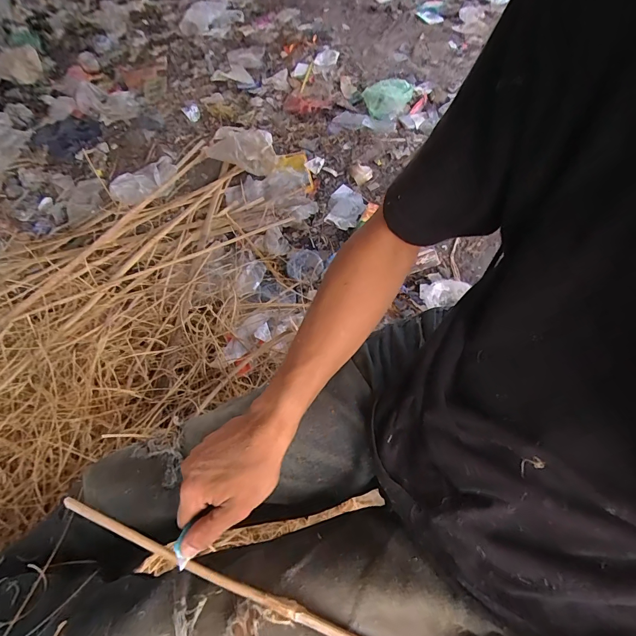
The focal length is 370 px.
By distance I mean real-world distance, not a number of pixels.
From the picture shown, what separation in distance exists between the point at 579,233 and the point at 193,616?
1.415 ft

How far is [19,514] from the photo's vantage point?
0.580 m

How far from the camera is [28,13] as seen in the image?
4.843 ft

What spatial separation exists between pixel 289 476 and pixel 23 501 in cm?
47.6

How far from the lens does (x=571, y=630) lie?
0.954ft

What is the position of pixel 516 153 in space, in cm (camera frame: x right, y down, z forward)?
(14.1, -11.7, 26.2)

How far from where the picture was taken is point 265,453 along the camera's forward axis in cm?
35.2

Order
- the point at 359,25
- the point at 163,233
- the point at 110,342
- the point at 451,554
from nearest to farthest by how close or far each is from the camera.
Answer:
the point at 451,554 → the point at 110,342 → the point at 163,233 → the point at 359,25

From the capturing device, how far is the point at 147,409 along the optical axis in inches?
27.64

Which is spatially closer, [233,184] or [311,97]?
[233,184]

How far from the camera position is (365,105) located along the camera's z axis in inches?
45.59

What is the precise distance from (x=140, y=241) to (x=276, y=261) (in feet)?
1.130

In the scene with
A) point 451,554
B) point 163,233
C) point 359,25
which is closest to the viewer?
point 451,554

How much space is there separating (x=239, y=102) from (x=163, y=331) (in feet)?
2.840

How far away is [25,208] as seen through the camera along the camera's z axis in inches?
41.08

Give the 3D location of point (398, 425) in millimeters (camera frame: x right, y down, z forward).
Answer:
(84, 112, 385)

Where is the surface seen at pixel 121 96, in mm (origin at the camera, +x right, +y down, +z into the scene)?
(-672, -757, 1261)

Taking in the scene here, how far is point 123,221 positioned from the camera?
3.104 ft

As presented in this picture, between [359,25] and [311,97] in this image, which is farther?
[359,25]

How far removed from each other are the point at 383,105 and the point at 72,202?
0.970m

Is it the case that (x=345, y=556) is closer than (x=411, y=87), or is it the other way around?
(x=345, y=556)

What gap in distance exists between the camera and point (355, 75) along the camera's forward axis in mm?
1287

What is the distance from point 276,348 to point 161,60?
1.239m
